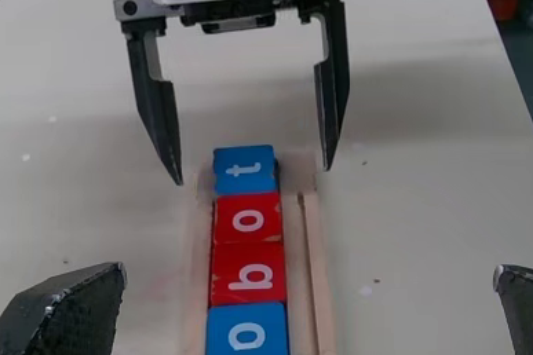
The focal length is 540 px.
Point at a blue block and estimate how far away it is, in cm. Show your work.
Position in the image: (248, 341)
Endpoints: (207, 342), (287, 336)
Size in the image = √((287 − 207)² + (342 − 336)²) = 80 px
Physical size ≈ 3.1 cm
Depth = focal length × physical size / size in the image = 540 × 3.1 / 80 = 20.9 cm
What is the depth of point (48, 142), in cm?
30.7
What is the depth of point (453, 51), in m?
0.34
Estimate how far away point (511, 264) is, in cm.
23.3
